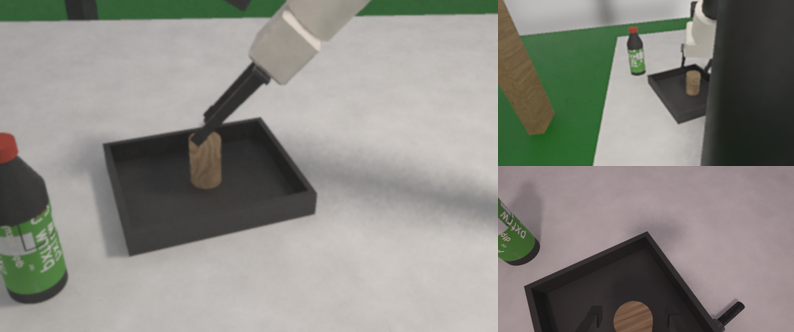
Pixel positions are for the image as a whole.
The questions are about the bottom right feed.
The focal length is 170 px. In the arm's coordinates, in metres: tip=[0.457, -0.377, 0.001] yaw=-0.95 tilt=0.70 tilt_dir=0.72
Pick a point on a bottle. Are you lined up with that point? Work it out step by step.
Bottle: pixel (503, 230)
Going straight down, the gripper lands at: (634, 316)
Error right in the image ~ -0.177 m
Error up in the image ~ 0.115 m
Image right, in the arm's axes = (cos(yaw), sin(yaw)) = (cos(-0.95), sin(-0.95)) = (0.582, -0.813)
Image up, in the arm's axes = (-sin(yaw), cos(yaw)) = (0.813, 0.582)
Move = error right * image right + error up * image up = -0.177 * (0.582, -0.813) + 0.115 * (0.813, 0.582) = (-0.010, 0.211) m
New position = tip + move = (0.457, -0.377) + (-0.010, 0.211) = (0.447, -0.166) m
Distance to move = sqrt((-0.010)**2 + 0.211**2) = 0.211 m
Lined up (within 0.02 m)? 0.211 >= 0.02, so no
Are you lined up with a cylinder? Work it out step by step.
Cylinder: pixel (633, 322)
Going straight down, the gripper lands at: (634, 316)
Error right in the image ~ -0.001 m
Error up in the image ~ -0.007 m
Image right, in the arm's axes = (cos(yaw), sin(yaw)) = (cos(-0.95), sin(-0.95)) = (0.582, -0.813)
Image up, in the arm's axes = (-sin(yaw), cos(yaw)) = (0.813, 0.582)
Move = error right * image right + error up * image up = -0.001 * (0.582, -0.813) + (-0.007) * (0.813, 0.582) = (-0.006, -0.003) m
New position = tip + move = (0.457, -0.377) + (-0.006, -0.003) = (0.451, -0.380) m
Distance to move = sqrt((-0.006)**2 + (-0.003)**2) = 0.007 m
Lined up (within 0.02 m)? 0.007 < 0.02, so yes
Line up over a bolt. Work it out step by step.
Bolt: pixel (729, 315)
Going straight down, the gripper lands at: (634, 316)
Error right in the image ~ 0.119 m
Error up in the image ~ 0.011 m
Image right, in the arm's axes = (cos(yaw), sin(yaw)) = (cos(-0.95), sin(-0.95)) = (0.582, -0.813)
Image up, in the arm's axes = (-sin(yaw), cos(yaw)) = (0.813, 0.582)
Move = error right * image right + error up * image up = 0.119 * (0.582, -0.813) + 0.011 * (0.813, 0.582) = (0.078, -0.090) m
New position = tip + move = (0.457, -0.377) + (0.078, -0.090) = (0.535, -0.467) m
Distance to move = sqrt(0.078**2 + (-0.090)**2) = 0.119 m
Lined up before the move (within 0.02 m)? 0.119 >= 0.02, so no
